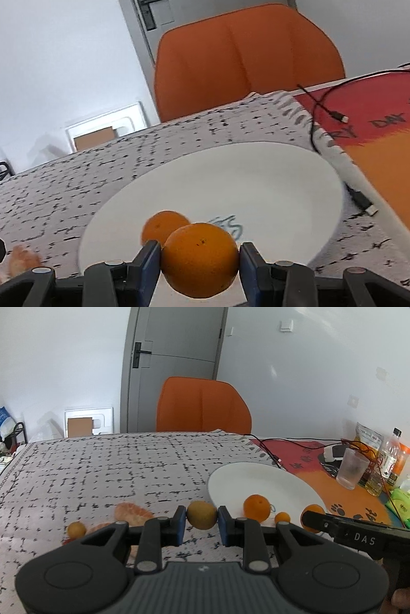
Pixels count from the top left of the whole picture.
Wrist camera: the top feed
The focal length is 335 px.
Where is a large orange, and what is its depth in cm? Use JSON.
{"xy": [200, 260], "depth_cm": 11.6}
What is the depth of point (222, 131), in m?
0.47
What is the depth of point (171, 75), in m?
0.76
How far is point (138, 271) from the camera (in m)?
0.10
